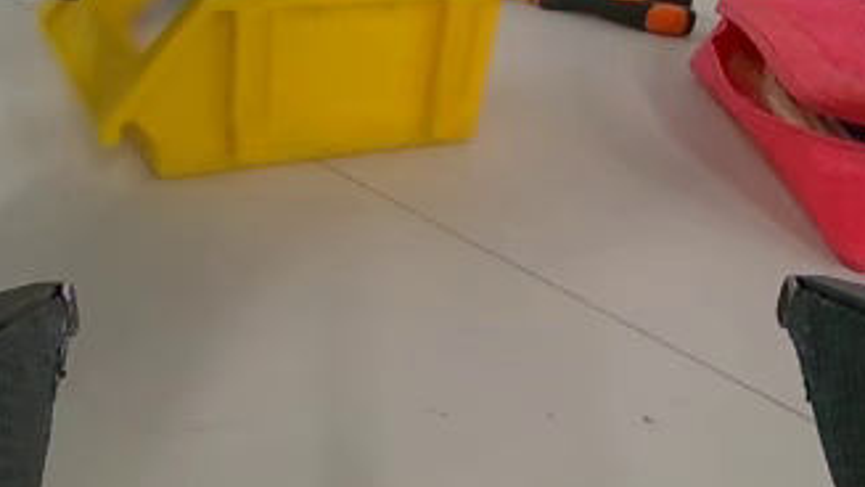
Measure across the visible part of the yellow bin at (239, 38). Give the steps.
Real span ~ 18.6 cm
Endpoints: (61, 62), (499, 4)
Apparent span = sqrt((499 - 61)**2 + (62 - 4)**2) = 442 px
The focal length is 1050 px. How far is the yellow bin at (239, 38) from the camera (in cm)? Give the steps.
Distance from the camera = focal length * real span / apparent span = 1050 * 18.6 / 442 = 44.2 cm
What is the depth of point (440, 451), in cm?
30.2
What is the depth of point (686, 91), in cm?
56.7
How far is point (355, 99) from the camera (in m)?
0.435
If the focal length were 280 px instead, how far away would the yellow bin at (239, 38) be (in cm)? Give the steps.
Distance from the camera = focal length * real span / apparent span = 280 * 18.6 / 442 = 11.8 cm
